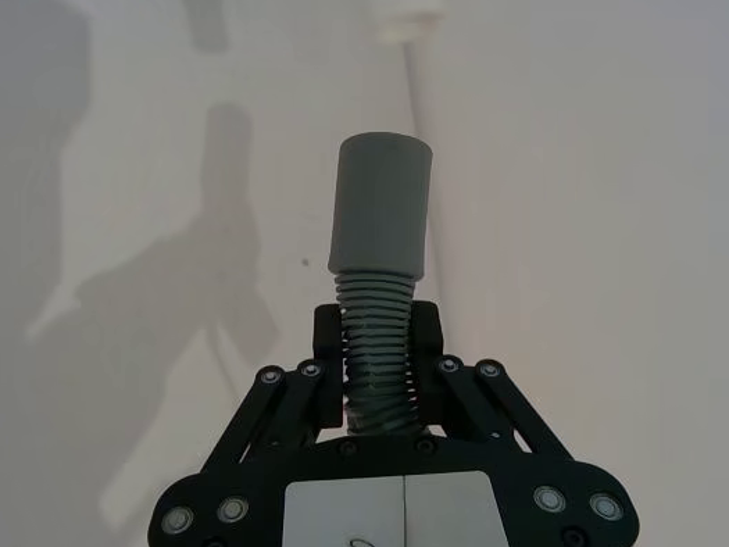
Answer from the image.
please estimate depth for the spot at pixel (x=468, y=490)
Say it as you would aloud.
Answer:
Eleven centimetres
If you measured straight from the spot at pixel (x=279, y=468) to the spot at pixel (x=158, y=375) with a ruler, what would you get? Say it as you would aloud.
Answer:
Fifteen centimetres
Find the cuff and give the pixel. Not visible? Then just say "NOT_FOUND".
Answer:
(x=381, y=202)
